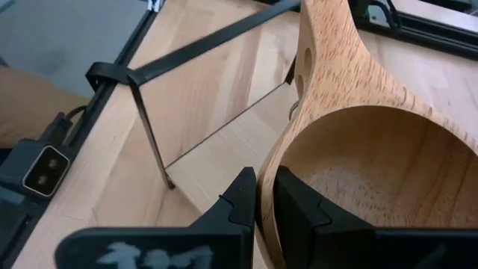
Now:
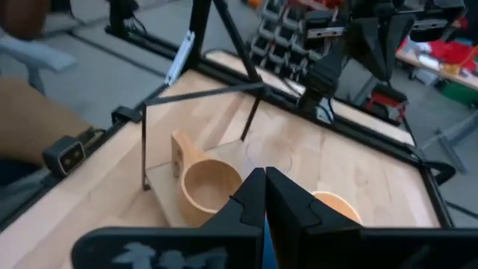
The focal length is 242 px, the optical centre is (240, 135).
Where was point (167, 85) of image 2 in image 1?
[153, 12]
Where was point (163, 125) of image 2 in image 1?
[165, 79]
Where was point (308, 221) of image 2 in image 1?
on the gripper
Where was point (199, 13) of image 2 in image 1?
out of view
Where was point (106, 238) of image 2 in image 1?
on the gripper
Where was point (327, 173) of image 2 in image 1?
hidden
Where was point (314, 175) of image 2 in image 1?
hidden
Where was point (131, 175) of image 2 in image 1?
[144, 170]
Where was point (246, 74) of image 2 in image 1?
out of view
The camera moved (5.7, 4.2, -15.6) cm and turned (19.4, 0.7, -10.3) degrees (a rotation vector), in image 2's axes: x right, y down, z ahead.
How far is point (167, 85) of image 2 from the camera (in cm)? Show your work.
In image 1: (153, 12)
Lens distortion: small
Without the rotation = (153, 12) rotated by (-19.4, -0.7, 10.3) degrees = (173, 90)
Shift in x = 173 - 167 = 6 px, too small to triangulate
Depth ≈ 61.9 cm
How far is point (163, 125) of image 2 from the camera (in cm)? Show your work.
In image 1: (165, 79)
Lens distortion: small
Without the rotation = (165, 79) rotated by (-19.4, -0.7, 10.3) degrees = (168, 149)
Shift in y = 149 - 125 = 24 px
Pixels from centre = 149 - 135 = 14 px
Depth = (focal length * move down - pixels from centre * move ahead) / shift = (242 * 4.2 - 14 * (-15.6)) / 24 = (1016.4 - (-218.4)) / 24 = 1234.8 / 24 = 51.4 cm
